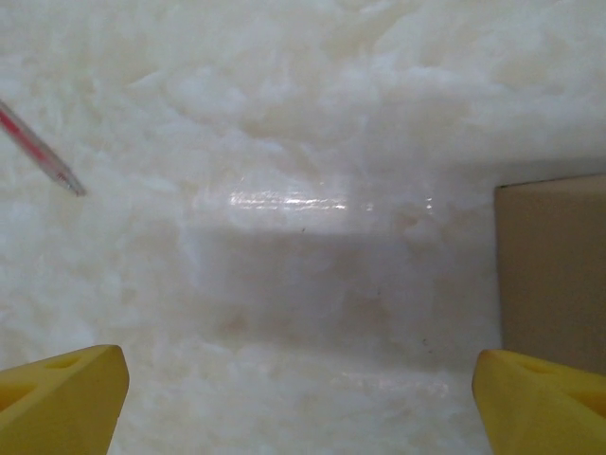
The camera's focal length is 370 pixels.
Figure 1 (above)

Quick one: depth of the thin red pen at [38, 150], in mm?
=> The thin red pen at [38, 150] is at a depth of 228 millimetres.
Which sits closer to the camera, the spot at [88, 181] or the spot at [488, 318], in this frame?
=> Of the spot at [88, 181] and the spot at [488, 318], the lower depth value goes to the spot at [488, 318].
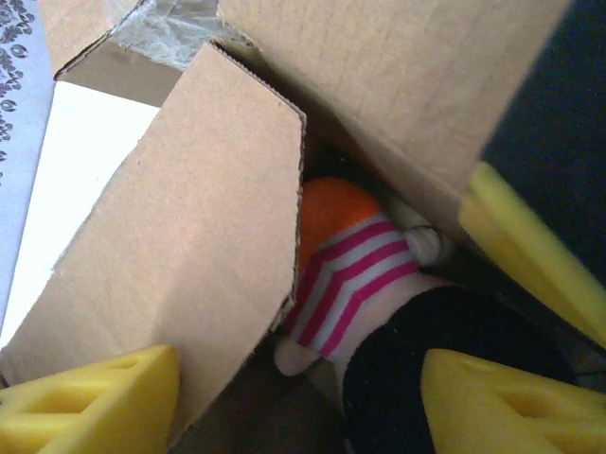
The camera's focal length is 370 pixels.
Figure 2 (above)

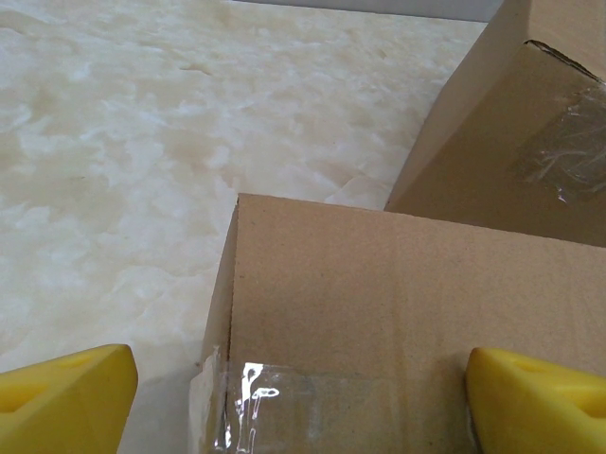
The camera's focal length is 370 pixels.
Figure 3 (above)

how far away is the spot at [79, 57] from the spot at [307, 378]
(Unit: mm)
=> The distance of the spot at [307, 378] from the spot at [79, 57] is about 350 millimetres.
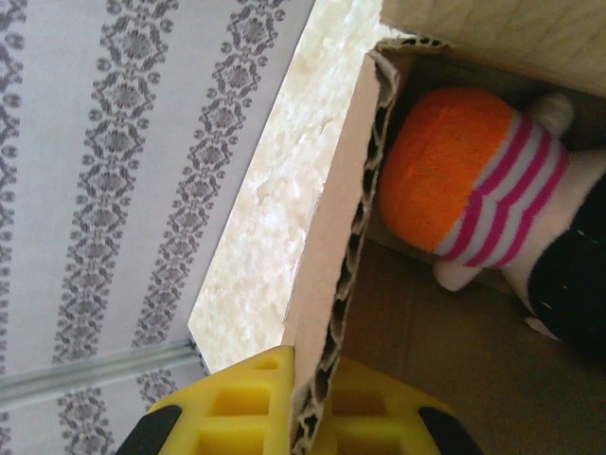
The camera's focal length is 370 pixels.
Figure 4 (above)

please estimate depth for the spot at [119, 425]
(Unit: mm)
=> The spot at [119, 425] sits 648 millimetres from the camera.
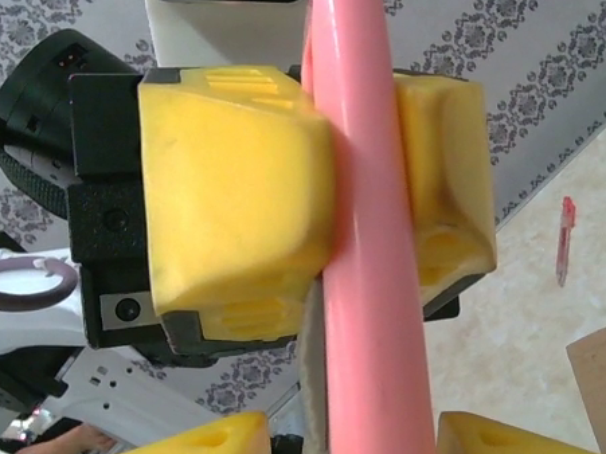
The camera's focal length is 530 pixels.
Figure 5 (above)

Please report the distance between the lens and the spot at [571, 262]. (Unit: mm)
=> The depth of the spot at [571, 262] is 579 millimetres.
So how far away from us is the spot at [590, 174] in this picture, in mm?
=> The z-distance from the camera to the spot at [590, 174] is 654 millimetres.
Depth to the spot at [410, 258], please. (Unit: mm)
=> The camera sees the spot at [410, 258] at a depth of 62 millimetres.
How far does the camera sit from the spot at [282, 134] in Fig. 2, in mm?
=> The depth of the spot at [282, 134] in Fig. 2 is 89 millimetres.
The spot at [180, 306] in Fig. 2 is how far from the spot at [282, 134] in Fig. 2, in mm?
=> The distance from the spot at [282, 134] in Fig. 2 to the spot at [180, 306] in Fig. 2 is 50 millimetres.
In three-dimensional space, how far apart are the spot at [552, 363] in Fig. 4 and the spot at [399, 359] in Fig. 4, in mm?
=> The straight-line distance between the spot at [552, 363] in Fig. 4 and the spot at [399, 359] in Fig. 4 is 87 millimetres.
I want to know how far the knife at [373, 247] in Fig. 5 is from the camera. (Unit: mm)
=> The distance from the camera to the knife at [373, 247] in Fig. 5 comes out to 62 millimetres.
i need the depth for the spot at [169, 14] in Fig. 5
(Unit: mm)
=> The spot at [169, 14] in Fig. 5 appears at a camera distance of 151 millimetres.
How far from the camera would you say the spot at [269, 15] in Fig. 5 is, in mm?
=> The spot at [269, 15] in Fig. 5 lies at roughly 146 millimetres from the camera.
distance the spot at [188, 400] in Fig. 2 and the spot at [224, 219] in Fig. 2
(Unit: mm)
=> The distance from the spot at [188, 400] in Fig. 2 to the spot at [224, 219] in Fig. 2 is 45 millimetres.
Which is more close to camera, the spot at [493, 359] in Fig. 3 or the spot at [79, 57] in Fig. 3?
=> Between the spot at [493, 359] in Fig. 3 and the spot at [79, 57] in Fig. 3, the one more in the foreground is the spot at [493, 359] in Fig. 3.
